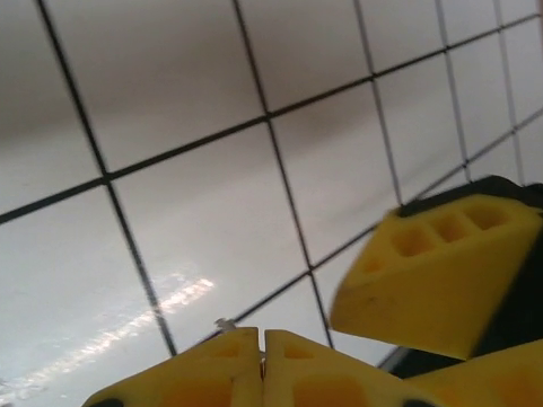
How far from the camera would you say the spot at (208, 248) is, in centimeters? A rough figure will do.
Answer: ~24 cm
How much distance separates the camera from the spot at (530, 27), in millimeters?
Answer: ~465 mm
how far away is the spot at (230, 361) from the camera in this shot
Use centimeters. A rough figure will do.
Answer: ~8 cm
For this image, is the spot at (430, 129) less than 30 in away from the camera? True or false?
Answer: True
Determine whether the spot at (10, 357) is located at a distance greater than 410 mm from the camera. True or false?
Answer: False
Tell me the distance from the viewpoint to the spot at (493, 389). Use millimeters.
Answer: ~94 mm
